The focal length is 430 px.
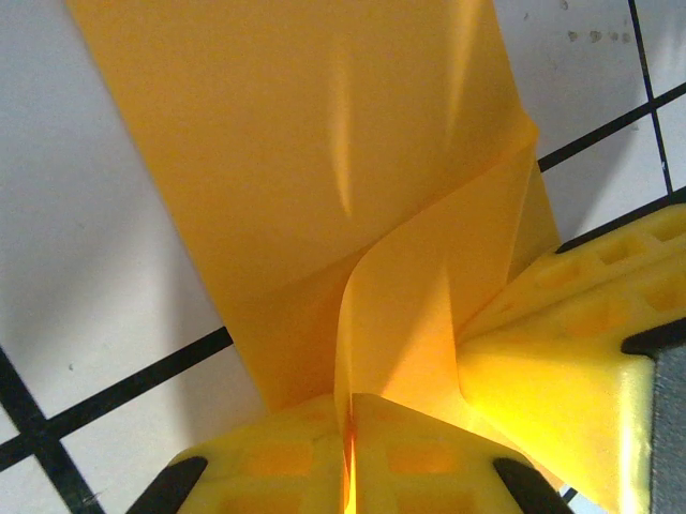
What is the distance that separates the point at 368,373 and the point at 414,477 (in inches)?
1.35

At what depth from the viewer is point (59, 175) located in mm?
68

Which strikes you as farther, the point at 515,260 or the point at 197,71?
the point at 515,260

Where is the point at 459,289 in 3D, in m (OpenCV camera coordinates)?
(0.029, 0.007, 0.105)

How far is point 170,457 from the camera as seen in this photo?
0.255 feet

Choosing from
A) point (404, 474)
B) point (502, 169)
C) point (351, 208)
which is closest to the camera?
point (404, 474)

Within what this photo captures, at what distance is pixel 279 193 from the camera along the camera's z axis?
3.39 inches

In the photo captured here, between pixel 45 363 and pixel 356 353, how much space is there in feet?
0.19

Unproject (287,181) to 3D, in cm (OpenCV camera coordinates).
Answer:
(-1.1, -1.6, 8.7)

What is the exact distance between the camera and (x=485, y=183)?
11.1 centimetres

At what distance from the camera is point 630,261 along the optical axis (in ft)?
0.28

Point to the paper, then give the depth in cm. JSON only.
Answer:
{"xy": [321, 162], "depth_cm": 9.0}

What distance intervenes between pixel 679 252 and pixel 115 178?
0.341 feet

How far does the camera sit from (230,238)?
0.268ft

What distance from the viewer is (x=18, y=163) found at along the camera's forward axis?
0.216 feet

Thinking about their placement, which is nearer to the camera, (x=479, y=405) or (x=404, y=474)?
(x=404, y=474)

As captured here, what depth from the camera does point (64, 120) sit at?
69mm

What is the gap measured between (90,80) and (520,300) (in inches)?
3.76
